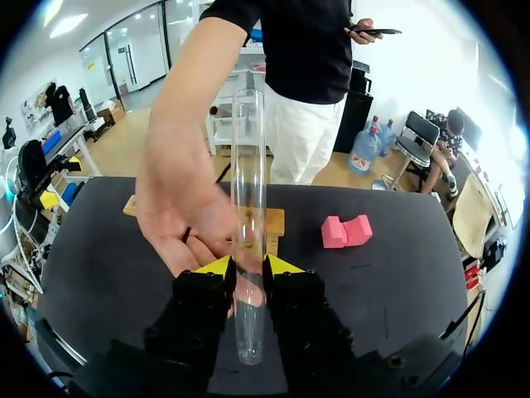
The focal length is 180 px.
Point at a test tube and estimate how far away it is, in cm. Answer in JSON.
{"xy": [249, 177], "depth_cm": 10.6}
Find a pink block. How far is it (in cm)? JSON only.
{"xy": [334, 234], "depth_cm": 24.9}
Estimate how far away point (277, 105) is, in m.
0.582
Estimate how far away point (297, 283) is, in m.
0.072
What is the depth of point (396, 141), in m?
0.986
